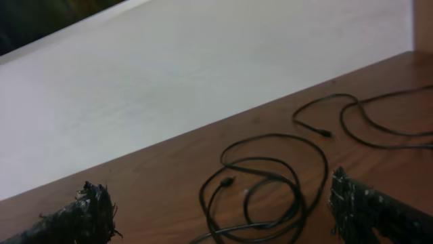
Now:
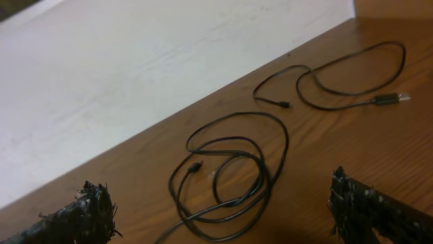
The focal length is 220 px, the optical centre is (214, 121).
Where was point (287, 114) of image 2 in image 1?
[328, 144]
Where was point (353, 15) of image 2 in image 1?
[411, 49]
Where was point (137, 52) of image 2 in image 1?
[185, 62]
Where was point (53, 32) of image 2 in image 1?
[116, 36]
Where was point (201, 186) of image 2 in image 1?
[232, 201]
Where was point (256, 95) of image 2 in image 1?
[295, 118]
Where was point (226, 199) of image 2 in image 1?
[257, 221]
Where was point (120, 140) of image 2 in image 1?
[155, 141]
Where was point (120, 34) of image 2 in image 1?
[173, 44]
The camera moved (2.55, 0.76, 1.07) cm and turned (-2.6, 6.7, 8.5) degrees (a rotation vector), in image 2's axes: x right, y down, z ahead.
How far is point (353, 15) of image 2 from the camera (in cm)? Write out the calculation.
In image 1: (411, 49)
Lens distortion: small
With the camera's turn undone = (411, 49) rotated by (2.6, -6.7, -8.5) degrees = (360, 20)
Parallax in x = 360 - 353 = 7 px, too small to triangulate
Depth ≈ 62.5 cm
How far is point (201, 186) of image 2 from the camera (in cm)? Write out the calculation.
In image 1: (232, 201)
Lens distortion: small
With the camera's turn undone = (232, 201) rotated by (2.6, -6.7, -8.5) degrees = (217, 188)
Parallax in x = 217 - 201 = 16 px
Pixels from centre = 217 - 214 = 3 px
Depth = (focal length * move right - pixels from centre * move ahead) / parallax = (220 * 2.55 - 3 * 1.07) / 16 = (561 - 3.21) / 16 = 557.79 / 16 = 34.9 cm
